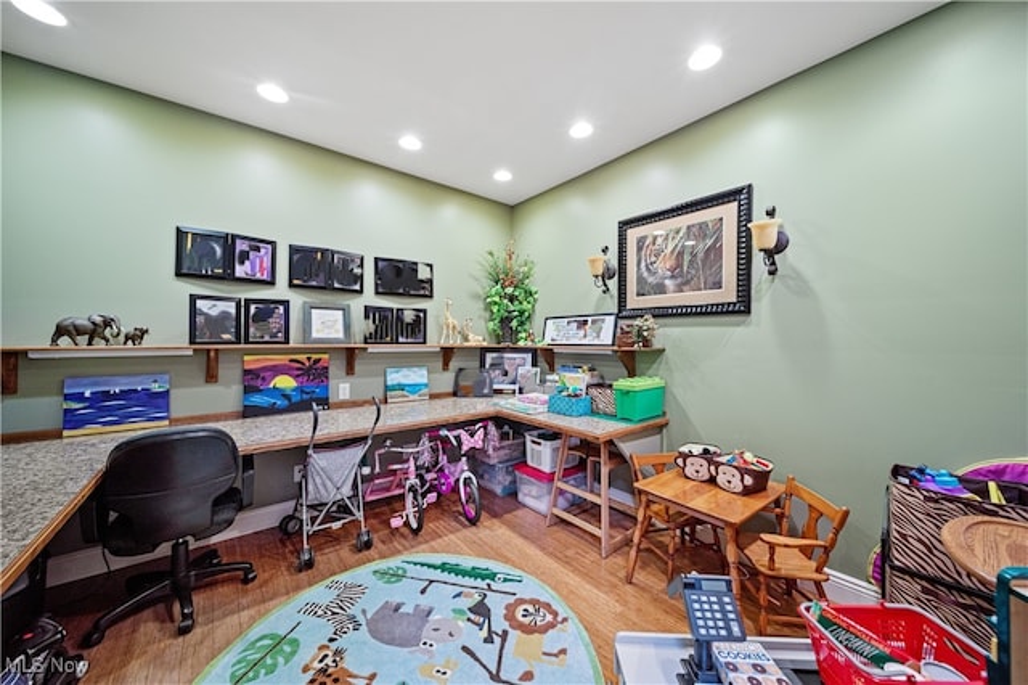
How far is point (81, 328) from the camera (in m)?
2.01
